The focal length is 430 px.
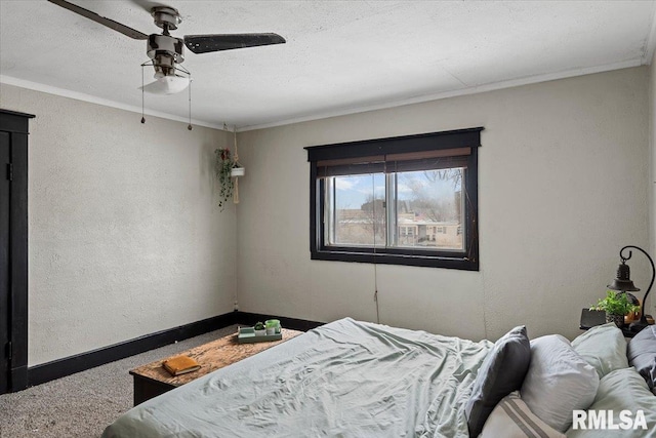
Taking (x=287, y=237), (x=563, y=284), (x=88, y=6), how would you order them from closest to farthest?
(x=88, y=6) < (x=563, y=284) < (x=287, y=237)

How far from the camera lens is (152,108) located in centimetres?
424

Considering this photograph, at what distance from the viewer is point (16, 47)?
2.74 m

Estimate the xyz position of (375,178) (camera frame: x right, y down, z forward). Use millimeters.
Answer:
(488, -409, 4391)

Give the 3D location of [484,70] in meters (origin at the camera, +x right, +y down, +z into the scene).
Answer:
(1.19, -1.13, 3.27)

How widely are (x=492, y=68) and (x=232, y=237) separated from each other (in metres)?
3.44

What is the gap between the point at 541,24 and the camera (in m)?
2.48

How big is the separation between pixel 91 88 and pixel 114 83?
29 cm

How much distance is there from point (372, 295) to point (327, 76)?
7.10 ft

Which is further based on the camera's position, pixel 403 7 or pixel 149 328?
pixel 149 328

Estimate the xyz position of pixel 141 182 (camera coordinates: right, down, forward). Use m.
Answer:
(-1.84, -0.37, 4.25)

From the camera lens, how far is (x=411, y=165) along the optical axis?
409 cm

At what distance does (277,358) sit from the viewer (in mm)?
2398

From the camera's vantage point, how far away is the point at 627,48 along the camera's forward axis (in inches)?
112

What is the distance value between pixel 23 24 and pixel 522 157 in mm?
3541

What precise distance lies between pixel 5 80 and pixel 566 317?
4.71 meters

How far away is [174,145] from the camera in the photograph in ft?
15.0

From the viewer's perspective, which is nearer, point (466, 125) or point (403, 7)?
point (403, 7)

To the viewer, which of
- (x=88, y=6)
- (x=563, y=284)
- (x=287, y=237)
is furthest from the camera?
(x=287, y=237)

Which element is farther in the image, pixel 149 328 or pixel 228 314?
pixel 228 314

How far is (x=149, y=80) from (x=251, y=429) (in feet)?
9.23

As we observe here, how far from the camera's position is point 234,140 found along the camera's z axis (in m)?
5.27

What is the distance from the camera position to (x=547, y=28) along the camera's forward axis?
254 cm
